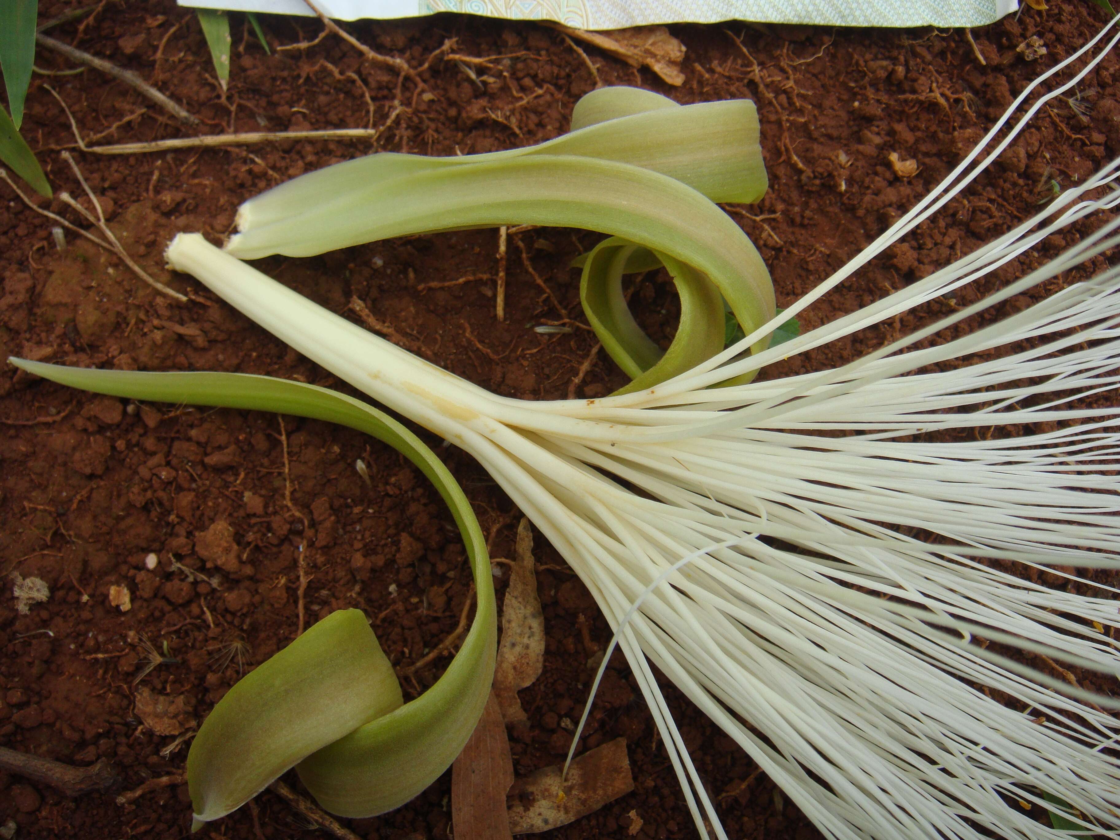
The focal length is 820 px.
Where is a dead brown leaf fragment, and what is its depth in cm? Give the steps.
Pixel: (519, 631)
Opposite edges: (512, 722), (528, 521)
Apparent size = √((528 - 512)² + (722 - 521)²) = 202 px
Physical size ≈ 3.2 cm
Distance from the camera = focal length · physical size / apparent size = 820 · 3.2 / 202 = 13.0 cm
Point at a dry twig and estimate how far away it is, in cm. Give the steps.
Pixel: (120, 76)
Opposite edges: (38, 33), (197, 119)
Apparent size = √((197 - 38)² + (119 - 33)²) = 181 px
Physical size ≈ 3.1 cm
Distance from the camera = focal length · physical size / apparent size = 820 · 3.1 / 181 = 14.0 cm
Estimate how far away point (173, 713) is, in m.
0.122
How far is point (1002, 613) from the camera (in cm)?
9.8
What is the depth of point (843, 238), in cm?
14.7
